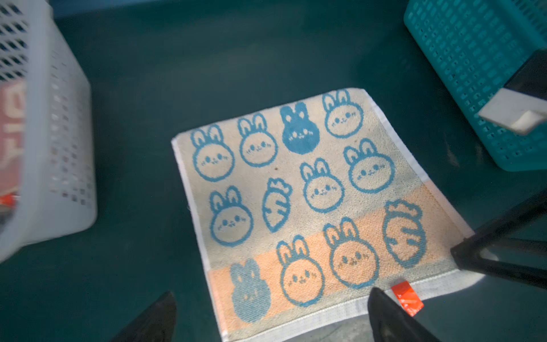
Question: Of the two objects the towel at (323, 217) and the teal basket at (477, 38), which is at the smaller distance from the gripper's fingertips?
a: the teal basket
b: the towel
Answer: b: the towel

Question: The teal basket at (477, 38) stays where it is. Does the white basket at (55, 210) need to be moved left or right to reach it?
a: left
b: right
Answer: b: right

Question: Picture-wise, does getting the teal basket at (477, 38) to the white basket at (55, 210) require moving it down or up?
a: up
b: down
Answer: b: down

